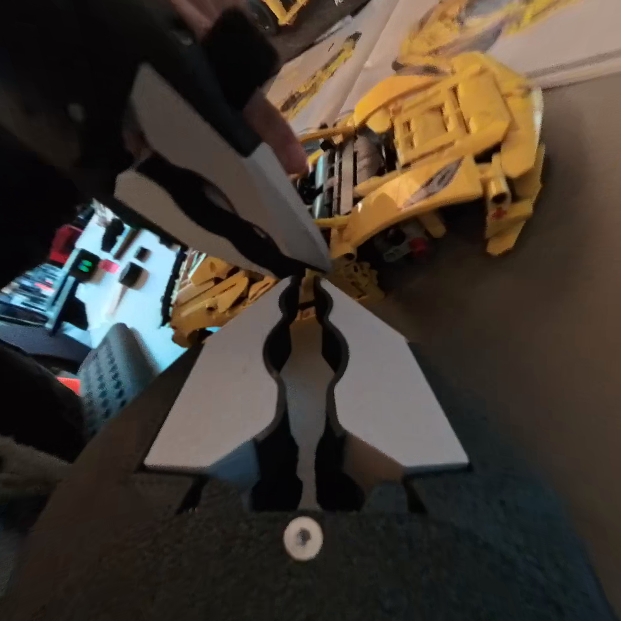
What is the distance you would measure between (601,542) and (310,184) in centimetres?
20.7

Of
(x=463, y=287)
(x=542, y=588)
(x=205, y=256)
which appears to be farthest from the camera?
(x=205, y=256)

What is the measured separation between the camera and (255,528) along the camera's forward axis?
50 millimetres

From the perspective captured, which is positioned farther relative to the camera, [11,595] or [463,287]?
[463,287]

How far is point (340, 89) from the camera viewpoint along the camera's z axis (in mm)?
312

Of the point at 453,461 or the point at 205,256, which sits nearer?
the point at 453,461

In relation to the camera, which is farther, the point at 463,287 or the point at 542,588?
the point at 463,287

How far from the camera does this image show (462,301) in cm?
15.3

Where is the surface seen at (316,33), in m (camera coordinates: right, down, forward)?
(0.008, -0.385, 0.456)

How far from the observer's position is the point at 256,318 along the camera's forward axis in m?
0.105

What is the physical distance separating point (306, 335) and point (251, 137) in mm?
126

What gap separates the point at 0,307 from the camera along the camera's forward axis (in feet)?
11.319

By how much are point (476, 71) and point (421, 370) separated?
0.520 ft

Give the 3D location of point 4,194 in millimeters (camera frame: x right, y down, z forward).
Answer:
(-249, -95, 265)

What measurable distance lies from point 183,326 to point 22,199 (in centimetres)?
18.5

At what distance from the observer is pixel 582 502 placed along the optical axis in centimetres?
9.9

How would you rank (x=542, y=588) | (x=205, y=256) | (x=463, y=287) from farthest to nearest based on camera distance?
(x=205, y=256), (x=463, y=287), (x=542, y=588)

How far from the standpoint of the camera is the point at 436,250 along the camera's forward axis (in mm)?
175

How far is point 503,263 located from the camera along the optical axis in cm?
14.7

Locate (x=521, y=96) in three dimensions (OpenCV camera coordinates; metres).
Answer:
(0.092, -0.093, 0.144)

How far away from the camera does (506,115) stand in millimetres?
137

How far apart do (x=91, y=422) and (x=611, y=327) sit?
42.2cm

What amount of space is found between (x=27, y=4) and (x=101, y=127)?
34mm
